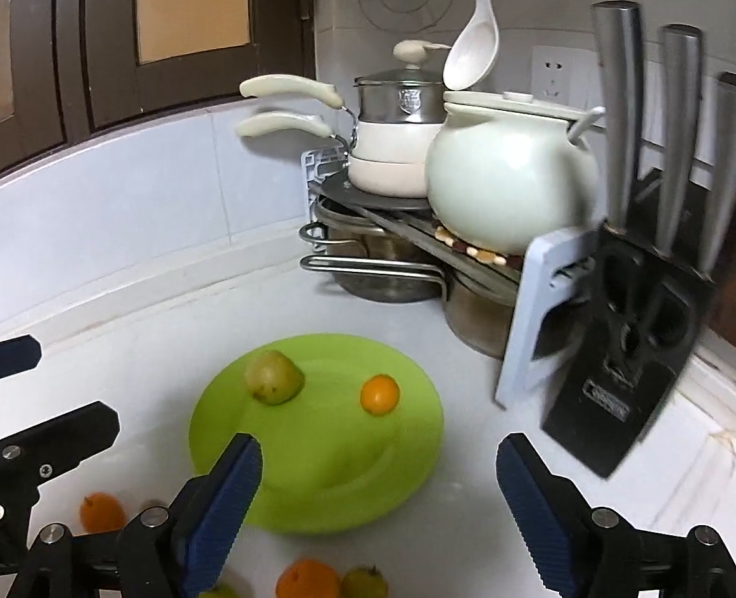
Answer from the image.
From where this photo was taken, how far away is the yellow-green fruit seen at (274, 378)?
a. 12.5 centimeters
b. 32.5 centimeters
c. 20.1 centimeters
b. 32.5 centimeters
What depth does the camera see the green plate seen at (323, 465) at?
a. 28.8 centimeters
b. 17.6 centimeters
a. 28.8 centimeters
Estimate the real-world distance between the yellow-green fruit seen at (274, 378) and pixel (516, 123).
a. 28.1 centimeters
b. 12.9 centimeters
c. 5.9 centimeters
a. 28.1 centimeters
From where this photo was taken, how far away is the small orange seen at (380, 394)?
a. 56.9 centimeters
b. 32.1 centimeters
b. 32.1 centimeters
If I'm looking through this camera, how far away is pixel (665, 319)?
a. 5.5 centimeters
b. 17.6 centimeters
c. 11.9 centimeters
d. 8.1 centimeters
b. 17.6 centimeters
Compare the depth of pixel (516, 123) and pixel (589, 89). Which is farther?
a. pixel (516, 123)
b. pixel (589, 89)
b. pixel (589, 89)
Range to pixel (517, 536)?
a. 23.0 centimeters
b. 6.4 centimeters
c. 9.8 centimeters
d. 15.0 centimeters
a. 23.0 centimeters
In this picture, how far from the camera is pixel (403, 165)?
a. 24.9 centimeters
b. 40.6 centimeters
b. 40.6 centimeters
